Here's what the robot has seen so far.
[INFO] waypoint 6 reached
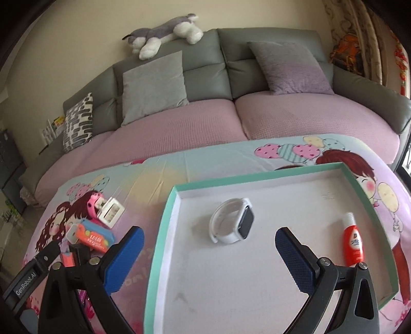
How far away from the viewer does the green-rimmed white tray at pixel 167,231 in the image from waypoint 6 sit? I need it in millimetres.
The green-rimmed white tray at pixel 167,231 in the image from waypoint 6 lies at roughly 200 mm from the camera.

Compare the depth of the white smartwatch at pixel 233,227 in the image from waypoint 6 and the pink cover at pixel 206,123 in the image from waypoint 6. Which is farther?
Between the white smartwatch at pixel 233,227 in the image from waypoint 6 and the pink cover at pixel 206,123 in the image from waypoint 6, the more distant from the lens is the pink cover.

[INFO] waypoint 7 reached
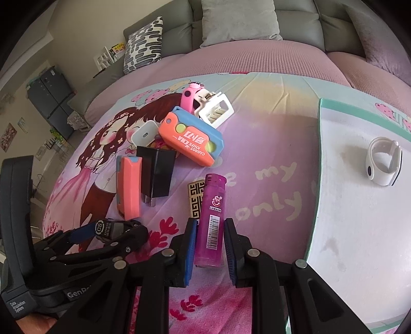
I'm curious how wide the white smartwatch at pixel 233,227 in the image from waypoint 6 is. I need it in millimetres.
The real width of the white smartwatch at pixel 233,227 in the image from waypoint 6 is roughly 55 mm.

